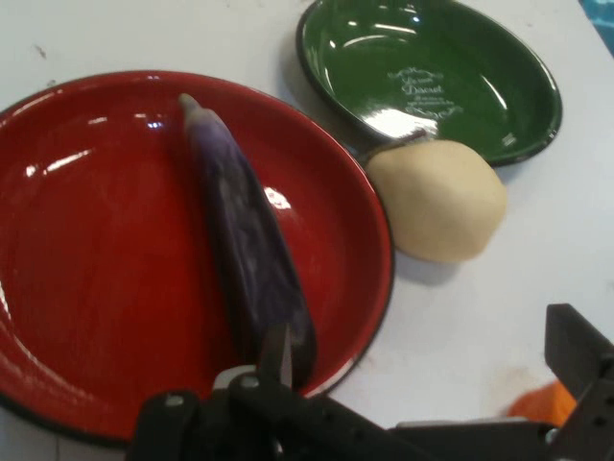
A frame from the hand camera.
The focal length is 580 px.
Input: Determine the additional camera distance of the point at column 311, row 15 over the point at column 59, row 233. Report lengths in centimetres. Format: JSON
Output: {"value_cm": 14.1}
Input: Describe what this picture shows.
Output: A black gripper reaches over a white table holding a red dish with a long purple eggplant in it, a green dish, a pale tan lumpy object and part of something orange.
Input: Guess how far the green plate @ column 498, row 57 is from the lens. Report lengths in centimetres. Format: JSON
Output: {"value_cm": 52.5}
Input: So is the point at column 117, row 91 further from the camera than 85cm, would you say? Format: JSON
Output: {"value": false}
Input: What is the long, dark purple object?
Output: An eggplant
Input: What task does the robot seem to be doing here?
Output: Picking or placing toy vegetables
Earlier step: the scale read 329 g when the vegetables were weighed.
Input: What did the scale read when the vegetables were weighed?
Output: 329 g
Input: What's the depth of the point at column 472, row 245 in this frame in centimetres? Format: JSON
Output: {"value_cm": 35.1}
